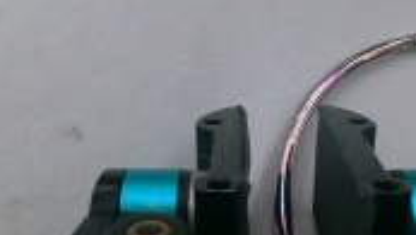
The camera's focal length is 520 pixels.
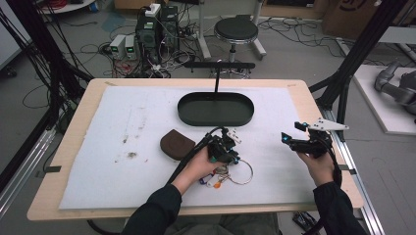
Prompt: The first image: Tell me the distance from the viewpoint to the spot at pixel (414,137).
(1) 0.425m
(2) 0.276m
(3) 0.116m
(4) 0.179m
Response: 3

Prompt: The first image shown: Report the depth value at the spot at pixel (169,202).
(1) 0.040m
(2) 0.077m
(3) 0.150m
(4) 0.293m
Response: 2

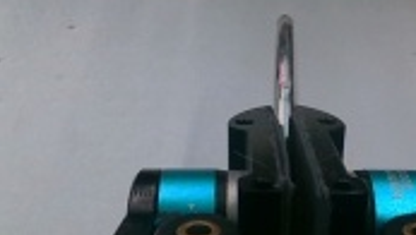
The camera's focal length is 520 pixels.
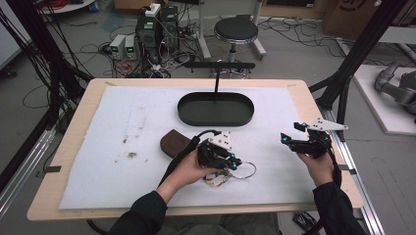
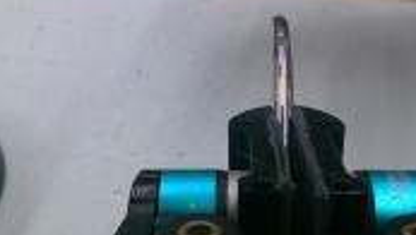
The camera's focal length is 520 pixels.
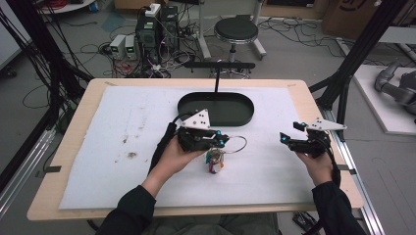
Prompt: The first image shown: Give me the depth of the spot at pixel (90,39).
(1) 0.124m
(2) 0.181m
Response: 1

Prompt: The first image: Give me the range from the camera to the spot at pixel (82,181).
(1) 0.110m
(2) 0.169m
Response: 1

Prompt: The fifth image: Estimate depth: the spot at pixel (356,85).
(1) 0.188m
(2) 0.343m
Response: 2

